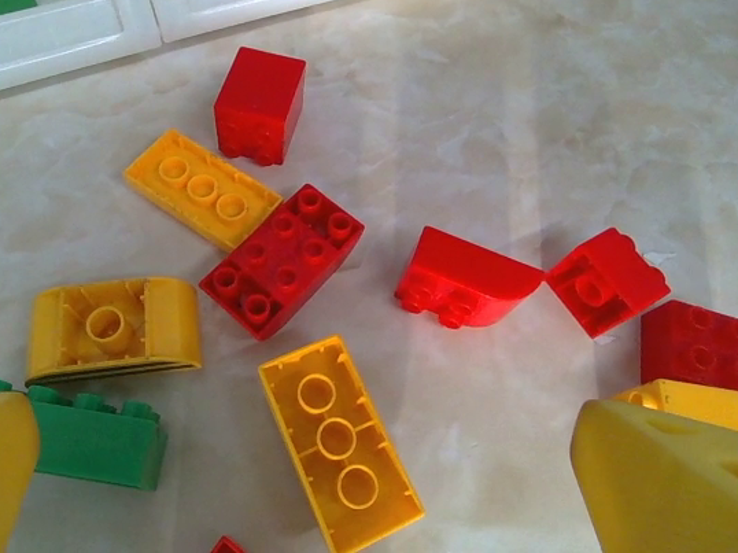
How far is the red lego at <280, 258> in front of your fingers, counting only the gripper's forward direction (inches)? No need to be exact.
The red lego at <280, 258>: 5 in.
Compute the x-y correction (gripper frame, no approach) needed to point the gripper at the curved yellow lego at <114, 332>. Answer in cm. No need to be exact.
Move the gripper 7 cm left and 5 cm down.
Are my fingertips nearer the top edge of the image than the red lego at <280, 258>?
No.
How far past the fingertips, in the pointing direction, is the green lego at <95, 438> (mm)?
Approximately 50 mm.
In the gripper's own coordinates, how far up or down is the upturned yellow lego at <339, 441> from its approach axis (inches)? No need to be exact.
Shift 3 in down.
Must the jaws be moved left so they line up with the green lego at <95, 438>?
yes
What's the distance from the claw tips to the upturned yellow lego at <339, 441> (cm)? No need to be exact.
9 cm away.
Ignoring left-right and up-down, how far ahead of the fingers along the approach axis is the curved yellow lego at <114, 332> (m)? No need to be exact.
0.09 m or so.
